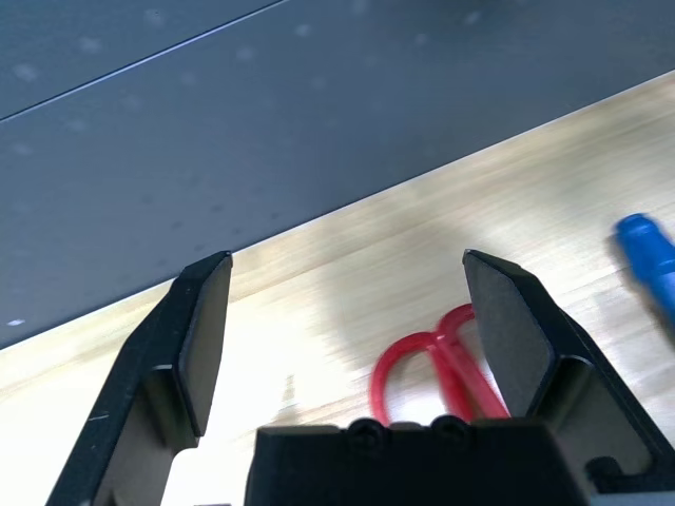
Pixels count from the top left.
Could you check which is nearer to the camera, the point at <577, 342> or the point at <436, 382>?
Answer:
The point at <577, 342>.
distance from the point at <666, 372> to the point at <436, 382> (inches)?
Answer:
3.6 inches.
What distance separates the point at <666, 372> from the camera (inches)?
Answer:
6.6 inches.
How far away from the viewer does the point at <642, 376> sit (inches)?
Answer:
6.6 inches.
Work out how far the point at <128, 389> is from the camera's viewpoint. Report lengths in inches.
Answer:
2.8 inches.
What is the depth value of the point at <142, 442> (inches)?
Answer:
2.9 inches.
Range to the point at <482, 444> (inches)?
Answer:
2.4 inches.
